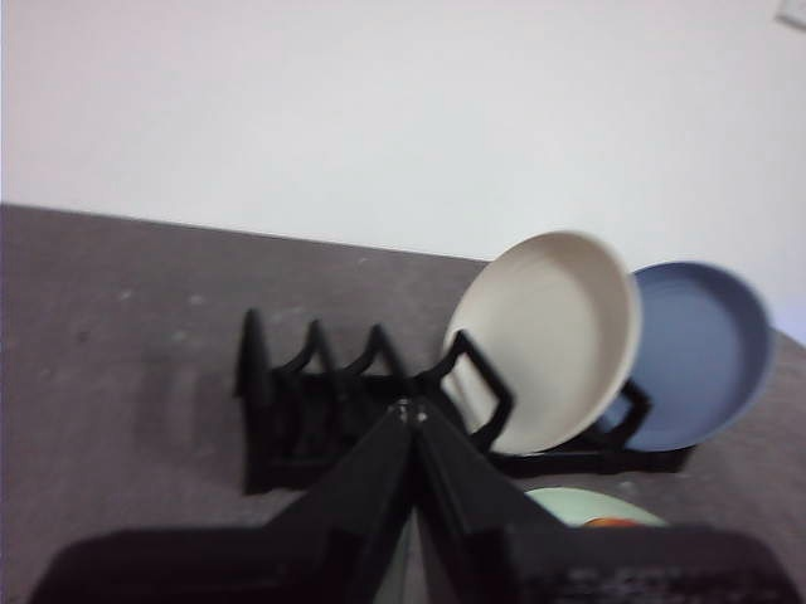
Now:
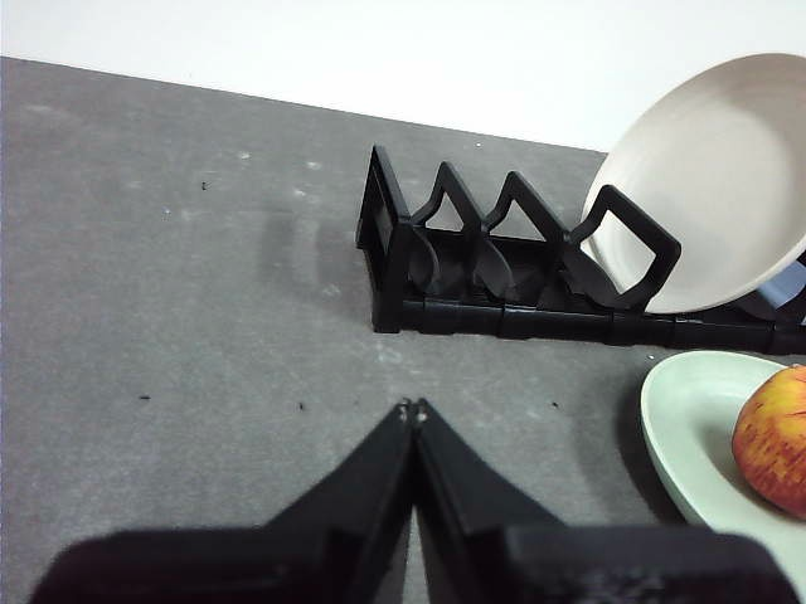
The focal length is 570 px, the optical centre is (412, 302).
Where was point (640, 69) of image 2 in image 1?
[502, 192]
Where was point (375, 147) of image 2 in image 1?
[251, 311]
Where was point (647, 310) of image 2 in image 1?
[491, 450]
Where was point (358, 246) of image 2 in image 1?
[235, 394]
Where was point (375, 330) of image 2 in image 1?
[246, 492]
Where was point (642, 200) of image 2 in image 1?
[492, 338]
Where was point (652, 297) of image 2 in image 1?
[493, 440]
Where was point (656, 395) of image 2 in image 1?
hidden
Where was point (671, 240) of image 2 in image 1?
[507, 391]
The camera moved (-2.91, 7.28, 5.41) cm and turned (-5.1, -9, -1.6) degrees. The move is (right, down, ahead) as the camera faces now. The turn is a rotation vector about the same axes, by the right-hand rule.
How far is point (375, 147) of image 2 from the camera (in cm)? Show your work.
Match in image 1: (251, 311)
Lens distortion: small
With the camera's turn undone = (251, 311) rotated by (5.1, 9, 1.6) degrees = (345, 257)
Parallax in y = 257 - 147 = 110 px
Pixels from centre = 257 - 302 = -45 px
Depth = (focal length * move down - pixels from centre * move ahead) / parallax = (570 * 7.28 - (-45) * 5.41) / 110 = (4149.6 - (-243.45)) / 110 = 4393.05 / 110 = 39.9 cm
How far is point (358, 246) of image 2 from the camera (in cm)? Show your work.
Match in image 1: (235, 394)
Lens distortion: small
With the camera's turn undone = (235, 394) rotated by (5.1, 9, 1.6) degrees = (329, 337)
Parallax in y = 337 - 246 = 91 px
Pixels from centre = 337 - 302 = 35 px
Depth = (focal length * move down - pixels from centre * move ahead) / parallax = (570 * 7.28 - 35 * 5.41) / 91 = (4149.6 - 189.35) / 91 = 3960.25 / 91 = 43.5 cm
